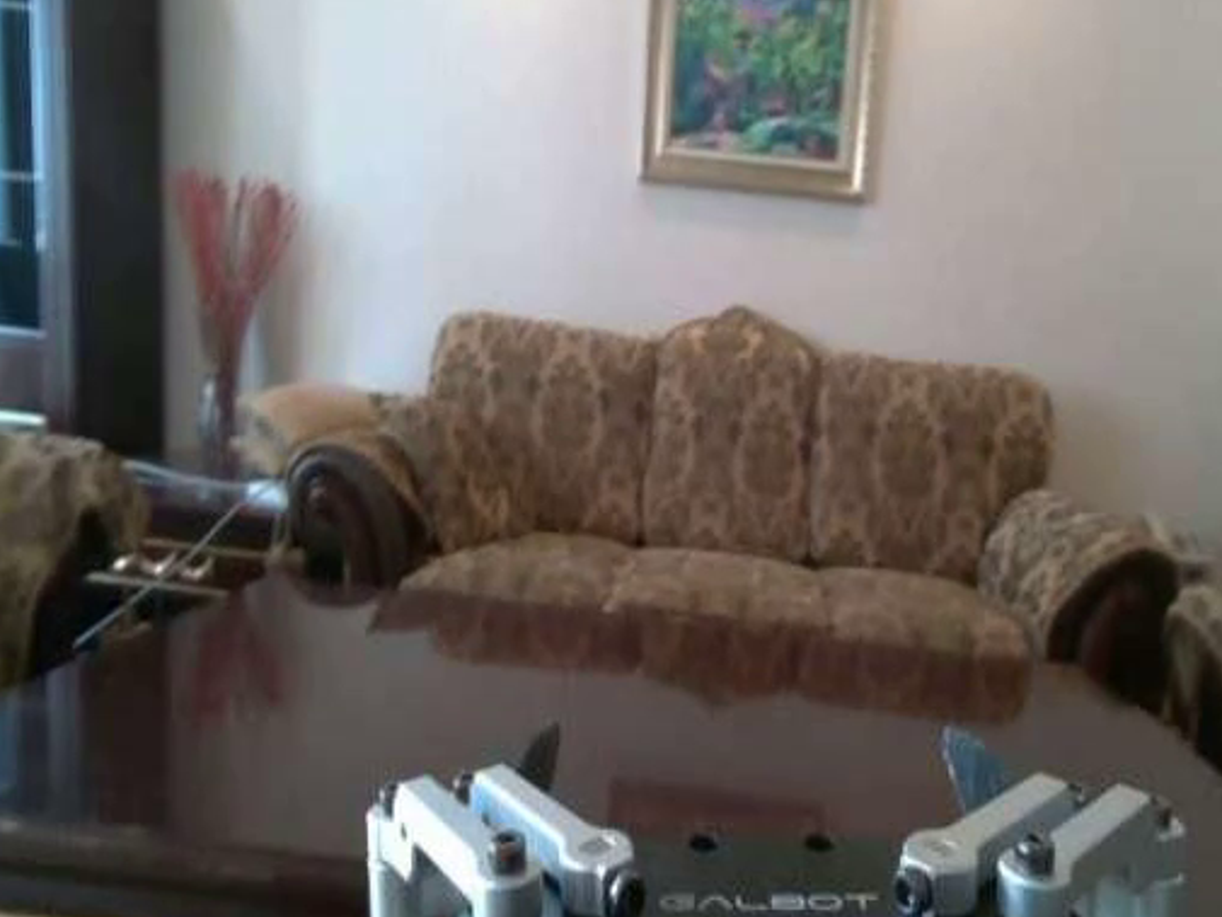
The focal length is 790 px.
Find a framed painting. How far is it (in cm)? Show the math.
Position in the image: (761, 56)
Edges: (649, 55), (871, 70)
Size in the image = √((871 − 649)² + (70 − 55)²) = 223 px
Actual size ≈ 76.2 cm
Depth = focal length × actual size ÷ size in the image = 790 × 76.2 ÷ 223 = 269.9 cm
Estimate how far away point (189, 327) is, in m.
2.936
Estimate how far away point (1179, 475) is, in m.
2.705
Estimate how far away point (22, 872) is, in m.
0.795
